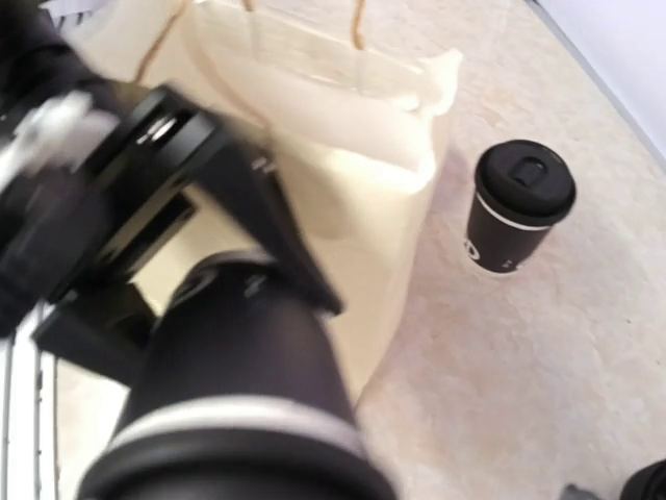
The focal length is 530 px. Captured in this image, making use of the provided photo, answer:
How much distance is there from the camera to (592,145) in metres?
0.615

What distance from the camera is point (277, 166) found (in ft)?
0.703

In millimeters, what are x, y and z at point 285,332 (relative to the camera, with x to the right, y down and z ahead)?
(-12, 24, 152)

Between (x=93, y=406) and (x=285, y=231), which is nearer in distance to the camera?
(x=285, y=231)

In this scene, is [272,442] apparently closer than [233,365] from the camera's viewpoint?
Yes

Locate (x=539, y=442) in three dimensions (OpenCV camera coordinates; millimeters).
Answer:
(177, 160, 412)

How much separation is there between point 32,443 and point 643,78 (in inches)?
32.10

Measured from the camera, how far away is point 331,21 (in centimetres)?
74.9

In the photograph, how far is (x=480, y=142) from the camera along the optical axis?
0.609m

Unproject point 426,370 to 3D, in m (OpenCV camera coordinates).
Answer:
(0.085, 0.103, 0.448)

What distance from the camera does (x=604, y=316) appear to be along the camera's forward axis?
0.480 metres

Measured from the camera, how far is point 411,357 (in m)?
0.455

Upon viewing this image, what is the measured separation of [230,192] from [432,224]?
15.41 inches

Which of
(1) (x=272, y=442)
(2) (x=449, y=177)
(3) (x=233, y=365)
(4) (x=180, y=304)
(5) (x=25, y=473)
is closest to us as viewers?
(1) (x=272, y=442)

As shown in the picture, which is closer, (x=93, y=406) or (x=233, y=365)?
(x=233, y=365)

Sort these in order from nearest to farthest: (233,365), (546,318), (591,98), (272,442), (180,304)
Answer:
1. (272,442)
2. (233,365)
3. (180,304)
4. (546,318)
5. (591,98)

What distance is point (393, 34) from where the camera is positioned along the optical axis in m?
0.731

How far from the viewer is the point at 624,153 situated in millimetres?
609

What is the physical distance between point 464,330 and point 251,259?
1.061 ft

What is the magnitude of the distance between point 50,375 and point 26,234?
403 millimetres

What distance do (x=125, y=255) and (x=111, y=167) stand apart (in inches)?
2.20

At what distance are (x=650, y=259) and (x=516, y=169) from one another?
229 millimetres

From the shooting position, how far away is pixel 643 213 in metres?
0.555
